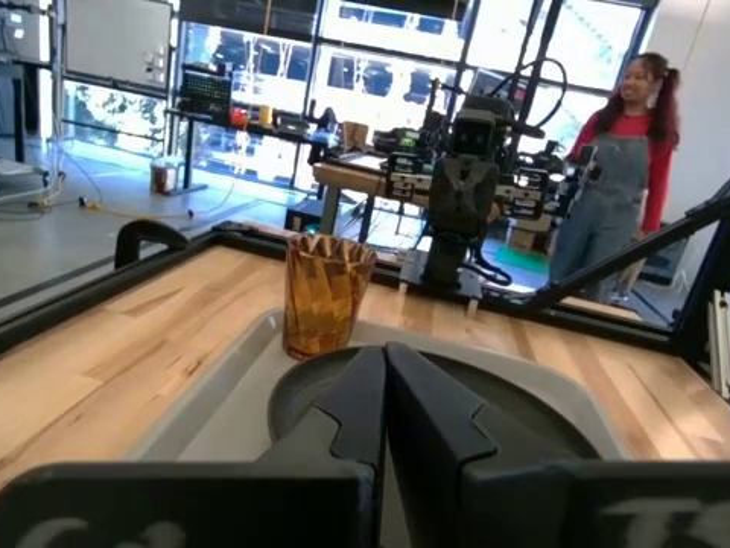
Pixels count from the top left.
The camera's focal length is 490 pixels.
(1) Where along the depth axis is the surface at (694,393), counting from the camera?
1. 2.559 m 2. 1.269 m 3. 0.312 m 4. 0.629 m
Solution: 4
(2) how far away is the surface at (0,69) from the camera in this shot
1. 3.532 m 2. 5.135 m
Solution: 1
(3) By what amount is the surface at (691,105) deeper than the surface at (2,299)?
1. 1.526 m 2. 3.553 m 3. 1.000 m 4. 2.328 m
Solution: 1
(4) The surface at (276,259): less than 0.55 m from camera?
1. No 2. Yes
Solution: 1
(5) is the surface at (583,420) closer than 1 m to the camera
1. Yes 2. No
Solution: 1
(6) From the viewpoint of this shot, is the surface at (606,328) under 0.5 m away?
1. Yes 2. No
Solution: 2
(7) How far is it from the surface at (2,299) over to the surface at (0,69)?
1. 2.375 m 2. 1.083 m
Solution: 1
(8) Can you measure the surface at (583,420) to the surface at (606,328)?
1. 0.824 m 2. 0.317 m 3. 1.329 m 4. 0.511 m
Solution: 2
